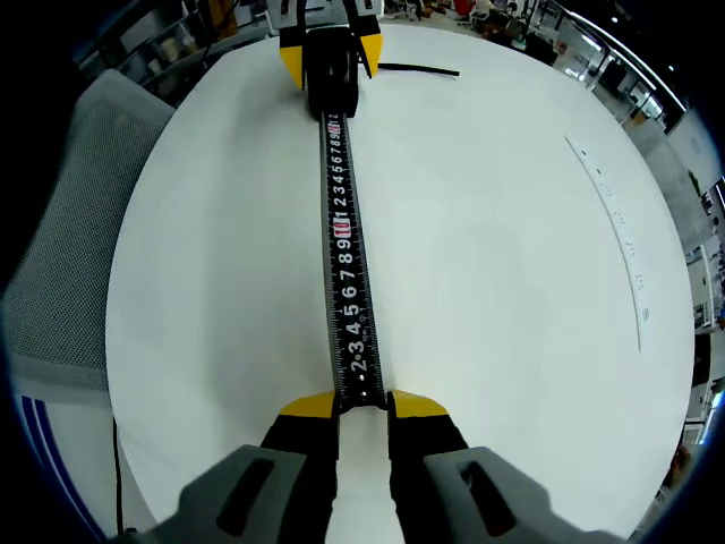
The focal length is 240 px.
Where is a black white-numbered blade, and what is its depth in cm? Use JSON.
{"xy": [351, 322], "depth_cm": 12.1}
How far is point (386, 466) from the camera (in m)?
0.113
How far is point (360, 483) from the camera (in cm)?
11.0
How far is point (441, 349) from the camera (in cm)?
13.3
